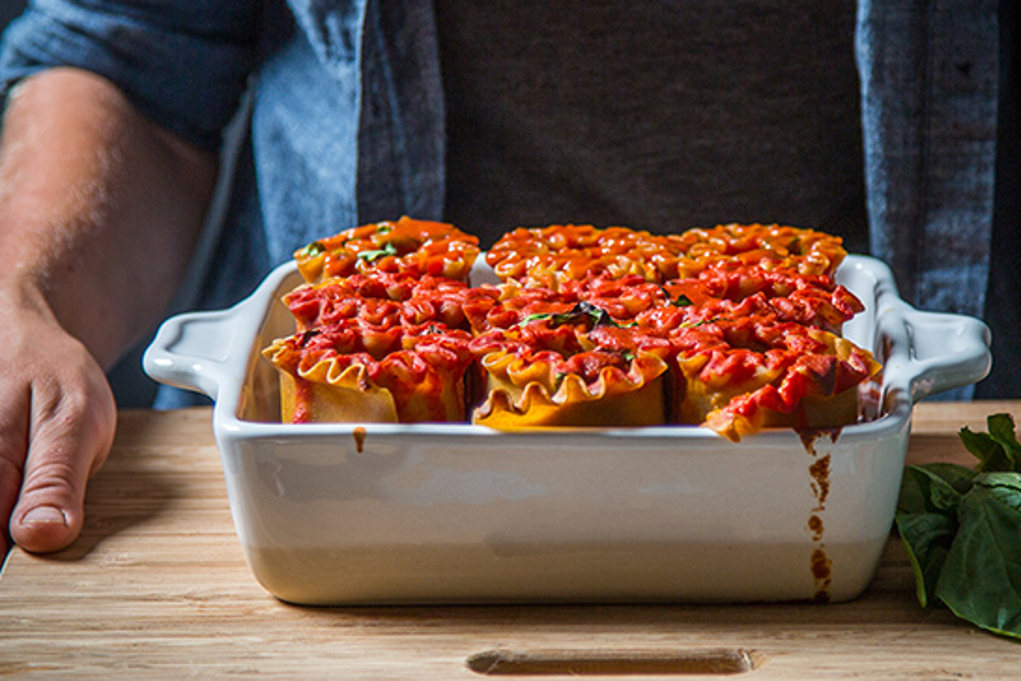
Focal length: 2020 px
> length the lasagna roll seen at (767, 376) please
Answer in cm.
6.9 cm
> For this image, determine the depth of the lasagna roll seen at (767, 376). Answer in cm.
71.1 cm
